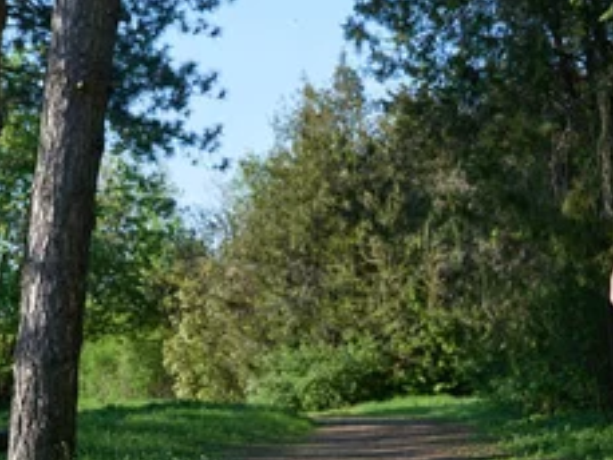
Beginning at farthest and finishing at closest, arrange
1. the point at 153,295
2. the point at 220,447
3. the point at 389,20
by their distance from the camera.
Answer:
the point at 153,295, the point at 220,447, the point at 389,20

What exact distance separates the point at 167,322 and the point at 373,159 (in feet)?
40.2

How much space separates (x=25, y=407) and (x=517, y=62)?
287 inches

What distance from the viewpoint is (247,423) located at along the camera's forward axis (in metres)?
26.5

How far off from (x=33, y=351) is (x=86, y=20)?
255 cm

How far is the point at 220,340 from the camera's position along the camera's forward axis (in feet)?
153

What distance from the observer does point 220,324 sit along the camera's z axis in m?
46.3

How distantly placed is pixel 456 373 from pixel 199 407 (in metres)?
12.2

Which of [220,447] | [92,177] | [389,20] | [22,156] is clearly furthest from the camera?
[22,156]

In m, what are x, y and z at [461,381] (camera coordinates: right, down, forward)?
(4.37, 4.26, 40.95)

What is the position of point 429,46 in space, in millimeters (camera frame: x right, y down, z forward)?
(1420, -2110, 16873)

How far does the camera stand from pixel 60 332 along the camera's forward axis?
1132 centimetres

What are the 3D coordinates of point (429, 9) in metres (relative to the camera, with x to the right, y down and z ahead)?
(1.35, -2.42, 16.09)

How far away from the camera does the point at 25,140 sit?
3740 centimetres

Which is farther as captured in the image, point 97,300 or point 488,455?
point 97,300

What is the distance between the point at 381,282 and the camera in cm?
4091

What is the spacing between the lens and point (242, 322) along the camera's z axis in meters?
44.9

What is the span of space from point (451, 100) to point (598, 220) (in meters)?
2.60

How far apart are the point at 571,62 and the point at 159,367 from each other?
38.2m

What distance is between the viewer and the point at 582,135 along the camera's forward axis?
1577cm

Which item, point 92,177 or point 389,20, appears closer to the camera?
point 92,177

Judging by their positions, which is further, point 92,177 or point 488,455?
point 488,455

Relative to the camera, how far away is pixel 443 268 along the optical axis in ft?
121
